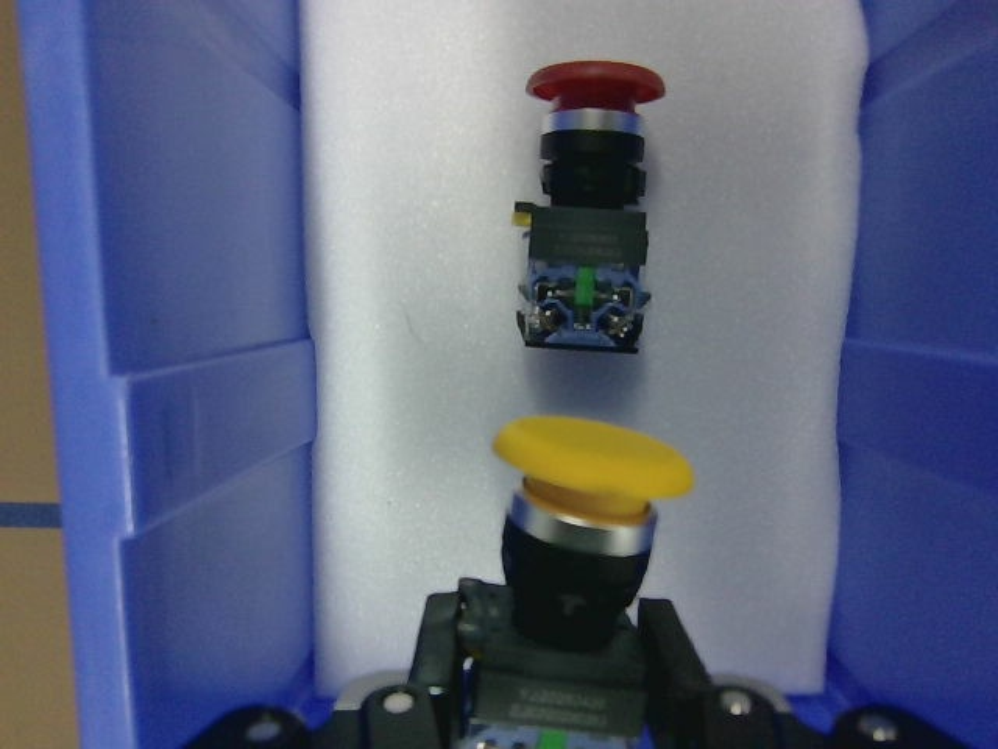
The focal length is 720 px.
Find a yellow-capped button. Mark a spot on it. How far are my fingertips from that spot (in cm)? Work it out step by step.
Where the fingertips would meet: pixel (559, 637), depth: about 16.0 cm
Yellow-capped button: pixel (612, 468), depth: about 13.8 cm
Forward = object depth - fingertip depth = 13.8 - 16.0 = -2.2 cm
Right of the fingertips: about 0.8 cm
Down from the fingertips: about -4.0 cm
Straight-line distance = sqrt(forward^2 + right^2 + down^2) = sqrt((-2.2)^2 + 0.8^2 + (-4.0)^2) = 4.6 cm
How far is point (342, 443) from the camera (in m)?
0.237
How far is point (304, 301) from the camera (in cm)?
23.0
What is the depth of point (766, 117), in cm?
22.1
